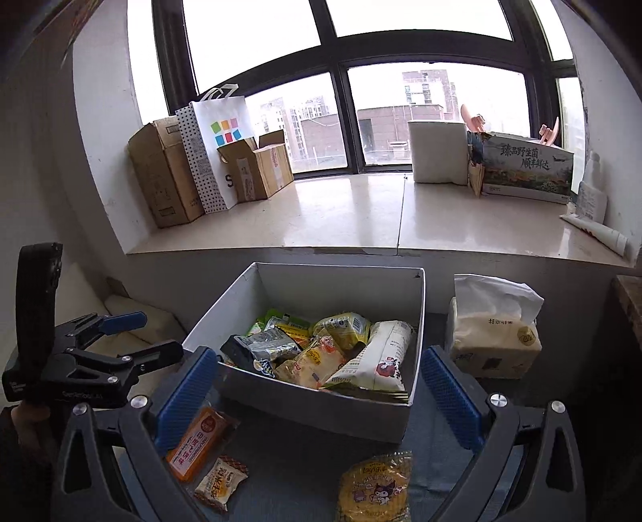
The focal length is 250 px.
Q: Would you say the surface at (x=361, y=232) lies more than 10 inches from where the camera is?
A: Yes.
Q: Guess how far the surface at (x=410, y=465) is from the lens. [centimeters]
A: 20.2 centimeters.
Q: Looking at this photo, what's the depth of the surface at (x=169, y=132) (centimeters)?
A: 60.8 centimeters.
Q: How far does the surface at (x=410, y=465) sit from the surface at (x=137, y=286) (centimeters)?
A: 105.8 centimeters.
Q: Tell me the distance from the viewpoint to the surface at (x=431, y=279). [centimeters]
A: 37.0 centimeters.
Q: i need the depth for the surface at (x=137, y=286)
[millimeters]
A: 821 millimeters.
